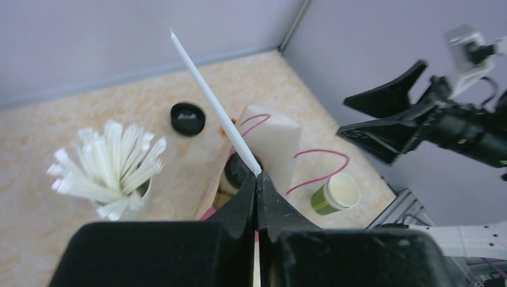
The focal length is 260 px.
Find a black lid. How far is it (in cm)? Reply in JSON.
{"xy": [187, 113], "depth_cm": 70.1}
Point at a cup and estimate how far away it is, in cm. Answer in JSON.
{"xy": [336, 197], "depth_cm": 62.3}
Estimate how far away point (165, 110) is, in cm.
72.6
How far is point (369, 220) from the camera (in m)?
0.778
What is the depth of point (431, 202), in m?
0.848
